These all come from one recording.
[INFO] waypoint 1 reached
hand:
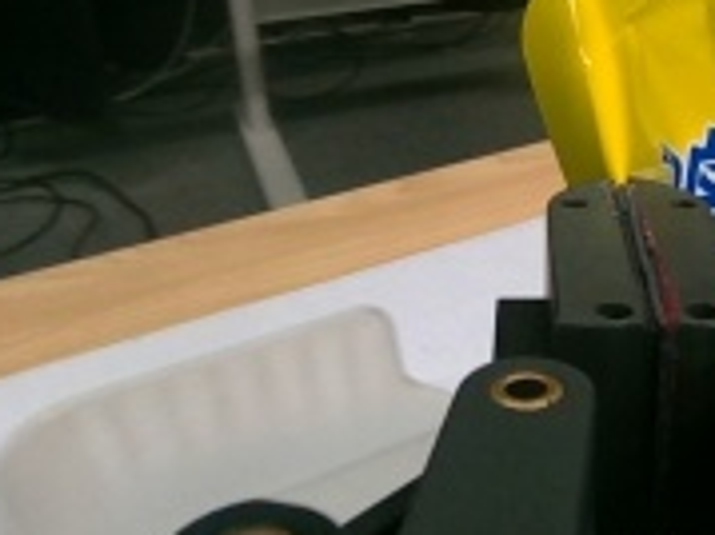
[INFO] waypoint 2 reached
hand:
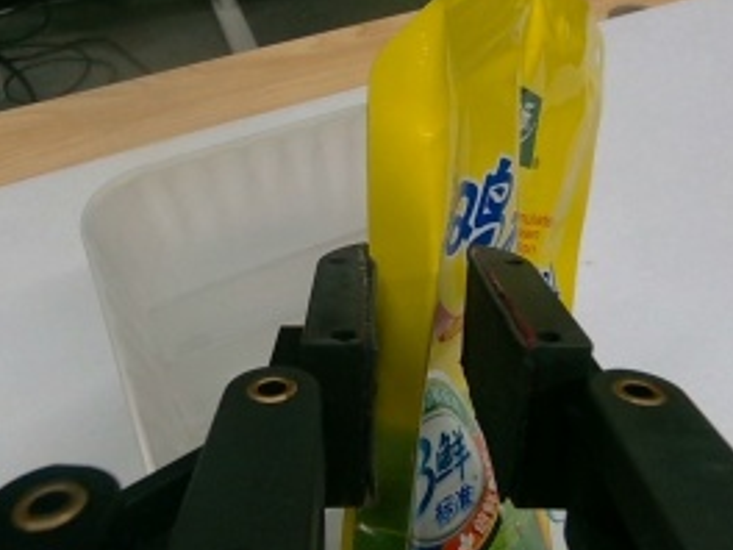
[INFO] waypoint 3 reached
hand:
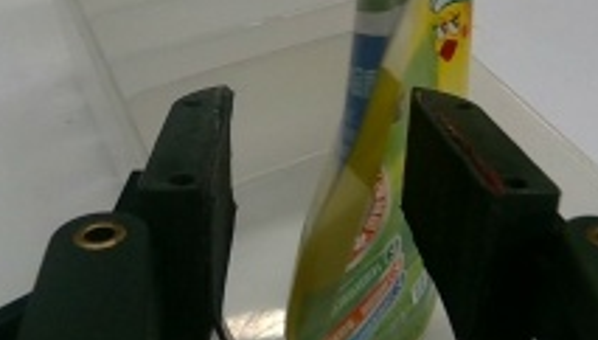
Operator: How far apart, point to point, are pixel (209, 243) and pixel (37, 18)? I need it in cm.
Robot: 28.3
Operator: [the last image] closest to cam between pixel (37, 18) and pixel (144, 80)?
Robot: pixel (144, 80)
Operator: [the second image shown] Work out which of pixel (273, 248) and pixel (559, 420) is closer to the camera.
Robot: pixel (559, 420)
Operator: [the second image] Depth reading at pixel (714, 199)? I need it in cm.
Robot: 34.3
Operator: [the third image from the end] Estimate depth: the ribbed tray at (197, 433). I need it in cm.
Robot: 30.4
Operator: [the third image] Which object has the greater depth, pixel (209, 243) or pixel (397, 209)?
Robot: pixel (397, 209)
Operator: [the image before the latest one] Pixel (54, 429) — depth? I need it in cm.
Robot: 25.7
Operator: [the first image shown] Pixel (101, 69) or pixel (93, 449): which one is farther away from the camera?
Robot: pixel (101, 69)
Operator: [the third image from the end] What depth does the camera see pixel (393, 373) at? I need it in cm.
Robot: 32.3
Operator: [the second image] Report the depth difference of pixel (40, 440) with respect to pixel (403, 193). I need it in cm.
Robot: 16.1
